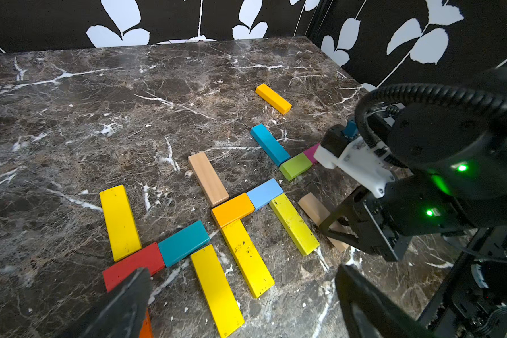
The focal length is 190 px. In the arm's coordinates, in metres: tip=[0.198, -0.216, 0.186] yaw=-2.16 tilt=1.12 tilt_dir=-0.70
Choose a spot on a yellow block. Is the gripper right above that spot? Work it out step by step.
Yellow block: pixel (217, 292)
Spot straight below the gripper: (210, 298)
Gap right in the picture ≈ 0.007 m
Gap up in the picture ≈ 0.005 m
Picture right, in the arm's axes = (cos(yaw), sin(yaw)) = (cos(-2.16), sin(-2.16)) = (-0.556, -0.831)
Picture up, in the arm's axes = (-sin(yaw), cos(yaw)) = (0.831, -0.556)
Move = gap right × picture right + gap up × picture up = 0.007 × (-0.556, -0.831) + 0.005 × (0.831, -0.556) = (0.000, -0.009) m
Goal = tip + move = (0.198, -0.216) + (0.000, -0.009) = (0.198, -0.225) m
Distance to move = √(0.000² + (-0.009)²) = 0.009 m
Lined up (within 0.02 m)? 0.009 < 0.02, so yes
